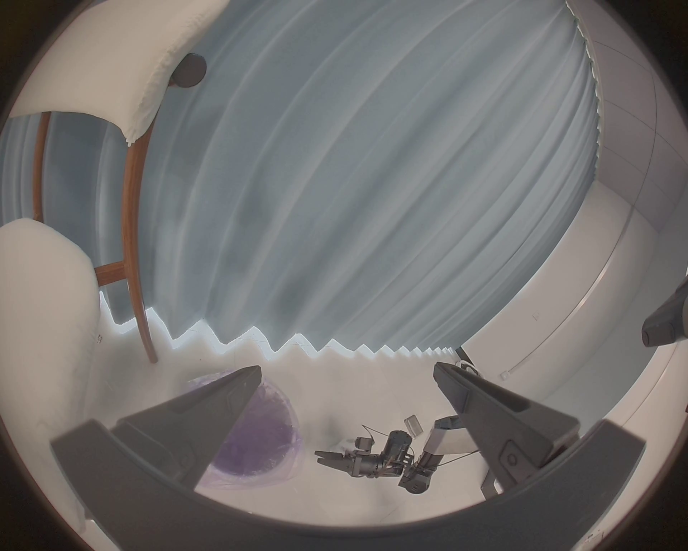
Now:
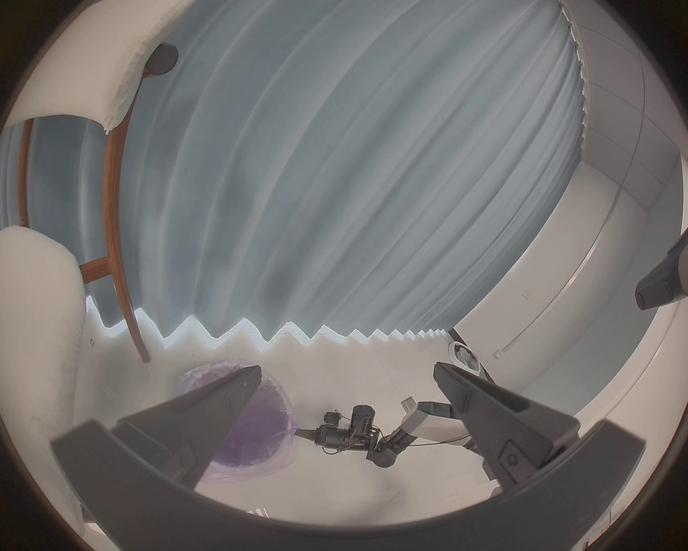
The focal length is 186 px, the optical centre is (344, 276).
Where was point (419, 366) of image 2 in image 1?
[423, 383]
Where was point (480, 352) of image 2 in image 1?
[487, 372]
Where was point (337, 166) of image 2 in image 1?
[358, 184]
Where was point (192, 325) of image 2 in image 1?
[202, 329]
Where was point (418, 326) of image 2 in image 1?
[426, 344]
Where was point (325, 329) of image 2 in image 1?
[333, 343]
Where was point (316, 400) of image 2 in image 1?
[321, 415]
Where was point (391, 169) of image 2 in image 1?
[411, 190]
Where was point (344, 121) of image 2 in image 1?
[367, 140]
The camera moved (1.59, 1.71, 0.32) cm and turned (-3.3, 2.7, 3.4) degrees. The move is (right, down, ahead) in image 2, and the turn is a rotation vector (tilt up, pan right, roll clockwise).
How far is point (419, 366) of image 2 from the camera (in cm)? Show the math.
Match in image 1: (423, 383)
Lens distortion: too large to triangulate
Estimated depth ≈ 121.5 cm
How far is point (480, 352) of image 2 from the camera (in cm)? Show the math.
Match in image 1: (487, 372)
Lens distortion: too large to triangulate
Estimated depth ≈ 178.5 cm
